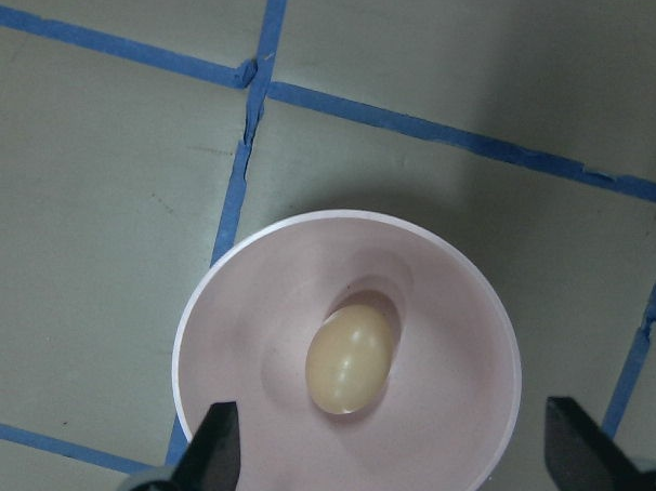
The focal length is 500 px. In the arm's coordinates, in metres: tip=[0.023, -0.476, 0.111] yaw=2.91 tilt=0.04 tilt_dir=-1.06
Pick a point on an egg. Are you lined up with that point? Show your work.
Egg: at (350, 350)
Where the gripper would land: (380, 333)
Error right in the image: about -0.016 m
Error up in the image: about -0.008 m
Image right, in the arm's axes = (cos(yaw), sin(yaw)) = (cos(2.91), sin(2.91)) = (-0.973, 0.230)
Image up, in the arm's axes = (-sin(yaw), cos(yaw)) = (-0.230, -0.973)
Move = error right * image right + error up * image up = -0.016 * (-0.973, 0.230) + (-0.008) * (-0.230, -0.973) = (0.017, 0.004) m
New position = tip + move = (0.023, -0.476) + (0.017, 0.004) = (0.040, -0.472) m
Distance to move = sqrt(0.017^2 + 0.004^2) = 0.017 m
Lined up (within 0.02 m)? 0.017 < 0.02, so yes
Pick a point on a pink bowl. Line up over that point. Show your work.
Pink bowl: at (436, 430)
Where the gripper would land: (380, 333)
Error right in the image: about 0.027 m
Error up in the image: about -0.050 m
Image right, in the arm's axes = (cos(yaw), sin(yaw)) = (cos(2.91), sin(2.91)) = (-0.973, 0.230)
Image up, in the arm's axes = (-sin(yaw), cos(yaw)) = (-0.230, -0.973)
Move = error right * image right + error up * image up = 0.027 * (-0.973, 0.230) + (-0.050) * (-0.230, -0.973) = (-0.015, 0.055) m
New position = tip + move = (0.023, -0.476) + (-0.015, 0.055) = (0.008, -0.421) m
Distance to move = sqrt((-0.015)^2 + 0.055^2) = 0.057 m
Already lined up (within 0.02 m)? 0.057 >= 0.02, so no
